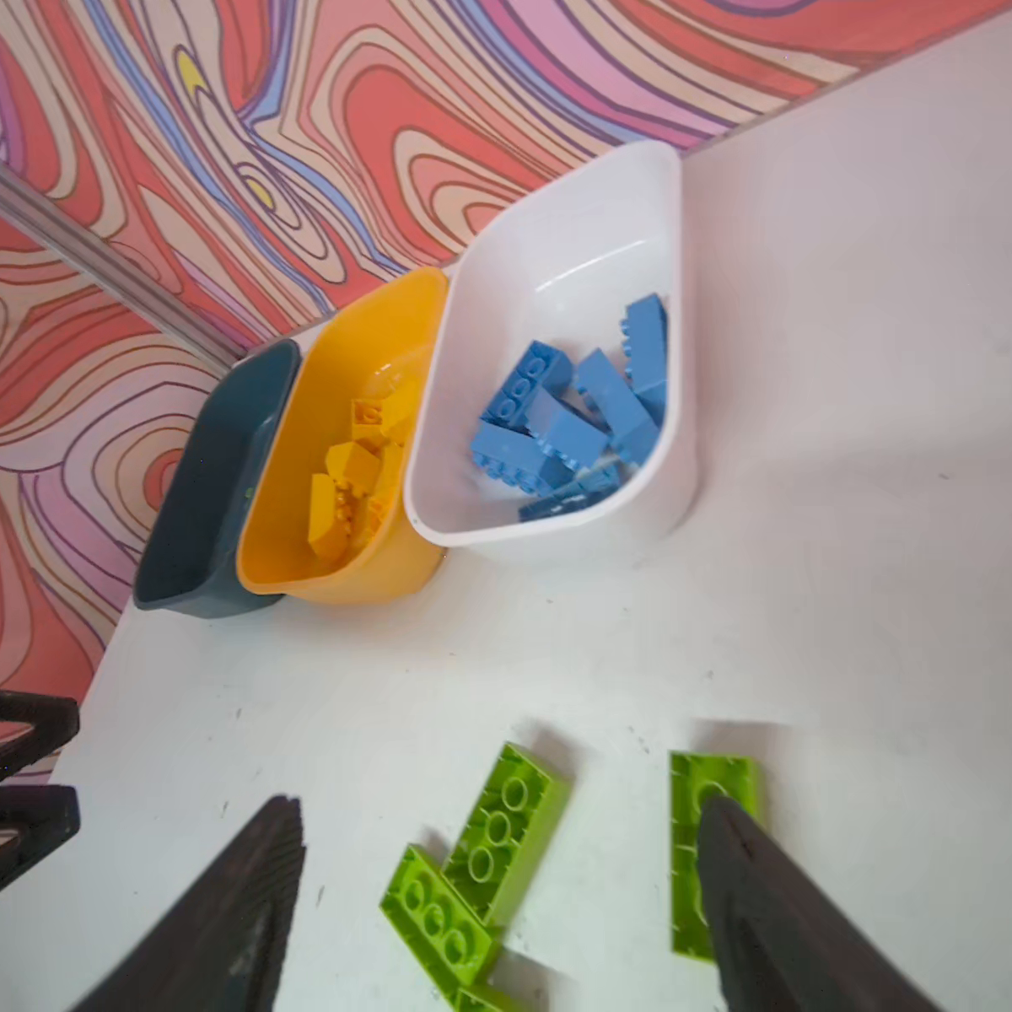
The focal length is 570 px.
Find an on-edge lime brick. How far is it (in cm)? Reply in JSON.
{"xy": [509, 827], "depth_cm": 25.6}
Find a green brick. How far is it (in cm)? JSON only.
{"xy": [453, 946], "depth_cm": 25.9}
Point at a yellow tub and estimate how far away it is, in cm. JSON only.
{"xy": [374, 346], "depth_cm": 51.0}
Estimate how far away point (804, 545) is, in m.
0.254
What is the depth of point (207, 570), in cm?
55.4
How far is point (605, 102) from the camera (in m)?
0.437
